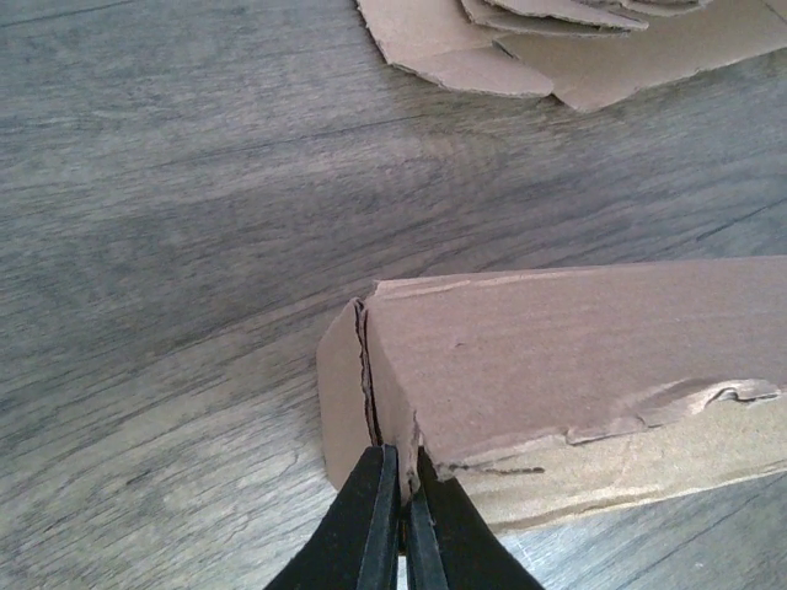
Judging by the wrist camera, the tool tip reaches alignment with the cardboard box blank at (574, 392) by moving up.
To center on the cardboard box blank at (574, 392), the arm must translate right.
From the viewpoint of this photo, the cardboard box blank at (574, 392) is 8.9 centimeters away.
